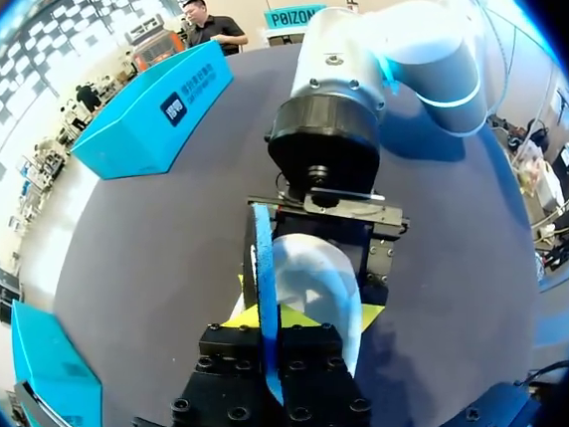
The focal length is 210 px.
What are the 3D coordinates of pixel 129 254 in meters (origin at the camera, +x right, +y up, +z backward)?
(-0.246, -0.063, -0.265)

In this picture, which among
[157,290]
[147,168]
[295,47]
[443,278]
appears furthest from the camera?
[295,47]

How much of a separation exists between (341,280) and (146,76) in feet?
2.55

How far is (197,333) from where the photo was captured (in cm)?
19.1

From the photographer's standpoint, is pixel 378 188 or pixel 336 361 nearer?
pixel 336 361

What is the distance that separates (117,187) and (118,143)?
0.15 metres

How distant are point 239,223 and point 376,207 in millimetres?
164

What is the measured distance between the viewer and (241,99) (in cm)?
41.5

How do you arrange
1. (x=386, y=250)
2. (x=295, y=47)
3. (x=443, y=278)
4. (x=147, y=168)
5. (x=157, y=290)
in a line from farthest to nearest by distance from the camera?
(x=295, y=47) → (x=147, y=168) → (x=157, y=290) → (x=443, y=278) → (x=386, y=250)

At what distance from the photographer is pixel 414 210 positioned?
214mm

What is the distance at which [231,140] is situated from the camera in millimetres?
339

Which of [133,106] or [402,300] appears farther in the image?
[133,106]

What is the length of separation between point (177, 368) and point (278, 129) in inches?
10.27

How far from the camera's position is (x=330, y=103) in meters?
0.10

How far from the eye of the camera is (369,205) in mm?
145

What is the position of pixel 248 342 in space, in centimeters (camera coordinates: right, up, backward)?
(-1.4, -5.2, -7.2)

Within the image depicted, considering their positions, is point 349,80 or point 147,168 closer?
point 349,80

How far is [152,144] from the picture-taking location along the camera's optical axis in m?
0.29

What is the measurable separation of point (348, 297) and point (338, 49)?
0.21 meters

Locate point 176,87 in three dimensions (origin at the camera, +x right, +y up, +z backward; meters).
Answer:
(-0.203, 0.249, -0.314)

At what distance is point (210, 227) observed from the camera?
25.7 centimetres

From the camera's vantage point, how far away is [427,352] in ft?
0.45

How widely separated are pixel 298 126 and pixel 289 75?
17.80 inches
